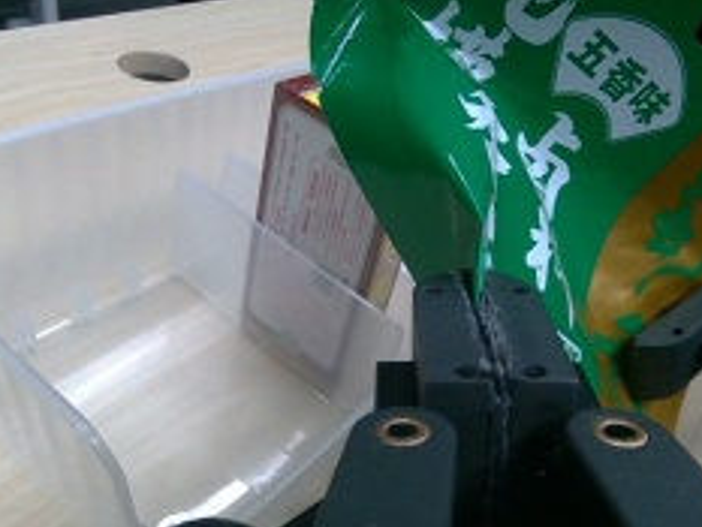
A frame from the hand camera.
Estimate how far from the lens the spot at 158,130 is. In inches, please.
11.1 in
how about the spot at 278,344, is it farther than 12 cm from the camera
yep
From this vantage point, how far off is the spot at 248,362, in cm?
29.8 cm
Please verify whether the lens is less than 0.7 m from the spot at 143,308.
yep
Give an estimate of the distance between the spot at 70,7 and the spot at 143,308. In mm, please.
1881 mm
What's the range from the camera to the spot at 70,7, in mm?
1907 mm
